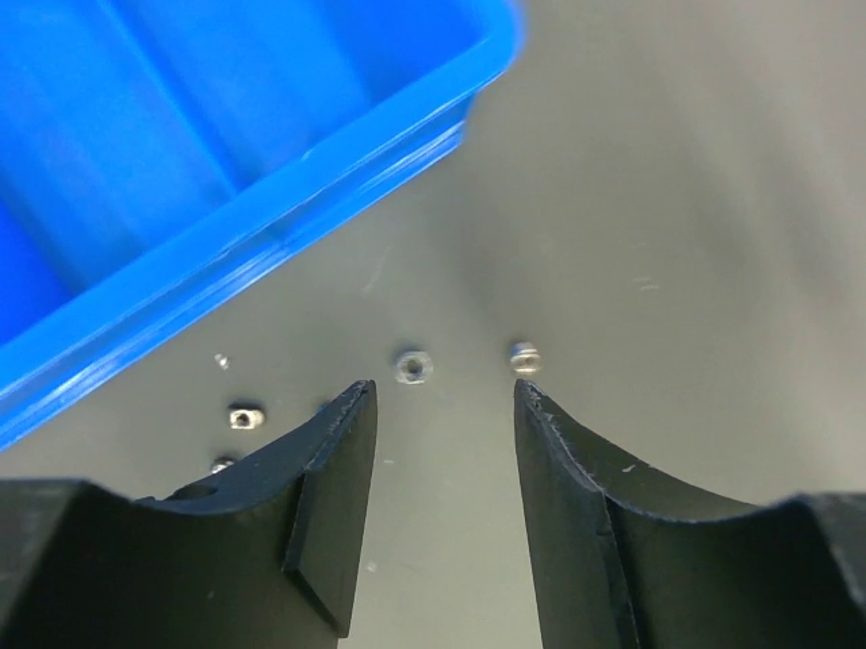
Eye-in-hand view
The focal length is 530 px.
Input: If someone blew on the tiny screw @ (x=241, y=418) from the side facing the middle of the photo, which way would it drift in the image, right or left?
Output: left
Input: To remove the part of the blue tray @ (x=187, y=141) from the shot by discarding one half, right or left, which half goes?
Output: left
